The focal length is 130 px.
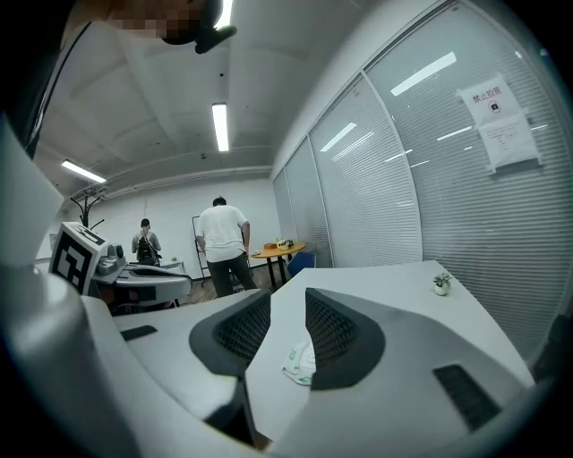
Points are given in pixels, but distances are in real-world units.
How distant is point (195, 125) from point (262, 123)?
5.616 ft

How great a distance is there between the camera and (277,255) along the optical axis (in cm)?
207.1

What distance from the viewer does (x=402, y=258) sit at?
912mm

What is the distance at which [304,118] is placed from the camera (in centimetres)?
181.1

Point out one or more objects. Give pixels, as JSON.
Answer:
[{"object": "pack", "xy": [301, 362]}]

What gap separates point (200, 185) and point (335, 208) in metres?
4.027

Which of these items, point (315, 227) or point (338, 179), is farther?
point (315, 227)

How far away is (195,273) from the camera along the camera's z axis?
3.451 metres

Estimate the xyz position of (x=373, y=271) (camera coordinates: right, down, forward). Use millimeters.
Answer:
(601, 320, 828)

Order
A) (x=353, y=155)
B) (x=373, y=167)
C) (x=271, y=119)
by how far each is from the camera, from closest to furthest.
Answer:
1. (x=373, y=167)
2. (x=353, y=155)
3. (x=271, y=119)

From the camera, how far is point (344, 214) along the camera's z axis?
1.532 metres

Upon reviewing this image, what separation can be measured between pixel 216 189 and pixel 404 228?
4.486m

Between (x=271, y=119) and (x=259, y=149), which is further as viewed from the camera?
(x=259, y=149)

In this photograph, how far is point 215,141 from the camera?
3.328 metres

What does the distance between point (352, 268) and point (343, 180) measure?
97.4 cm

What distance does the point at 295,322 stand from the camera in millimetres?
510

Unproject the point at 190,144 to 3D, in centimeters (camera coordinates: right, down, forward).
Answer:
(-284.0, -237.6, 310.5)

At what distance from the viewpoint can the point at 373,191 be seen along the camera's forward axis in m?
1.092
